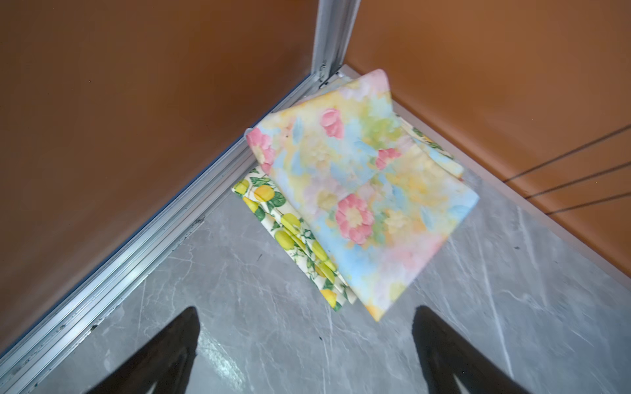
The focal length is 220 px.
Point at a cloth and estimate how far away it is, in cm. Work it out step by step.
Location: (382, 206)
Edge pixels: (307, 101), (428, 260)
Size in the image = sqrt((428 - 307)^2 + (260 - 101)^2) = 200 px
True size ≈ 20.3 cm
Distance from the camera = focal length * true size / size in the image = 220 * 20.3 / 200 = 22.3 cm
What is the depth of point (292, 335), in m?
0.233
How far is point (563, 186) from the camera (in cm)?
29.6
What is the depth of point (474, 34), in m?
0.251
